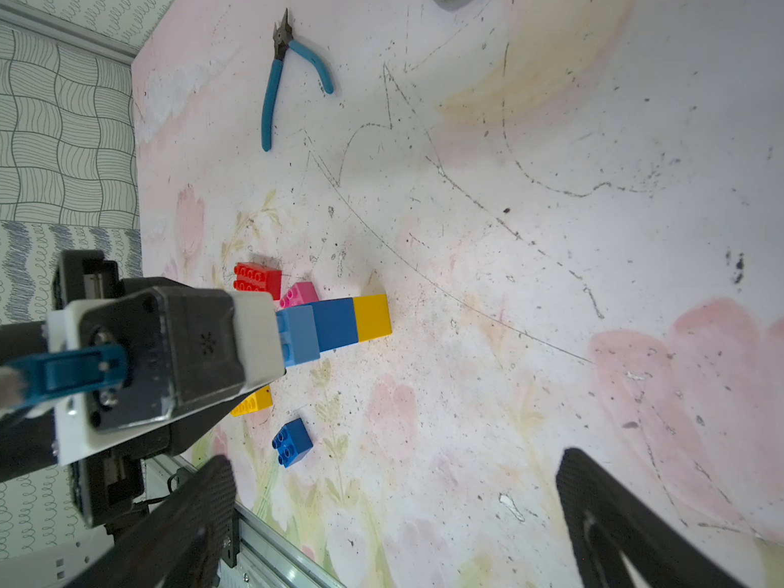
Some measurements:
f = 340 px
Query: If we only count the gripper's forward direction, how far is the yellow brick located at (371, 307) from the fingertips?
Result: 0.166 m
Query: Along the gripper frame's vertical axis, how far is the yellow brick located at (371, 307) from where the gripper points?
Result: 0.049 m down
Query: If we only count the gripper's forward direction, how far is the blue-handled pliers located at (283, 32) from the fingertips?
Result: 0.346 m
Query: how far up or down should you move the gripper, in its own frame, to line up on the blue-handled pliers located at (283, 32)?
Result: 0.143 m up
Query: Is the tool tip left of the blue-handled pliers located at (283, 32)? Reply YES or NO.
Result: NO
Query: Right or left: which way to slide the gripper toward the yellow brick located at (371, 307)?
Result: left
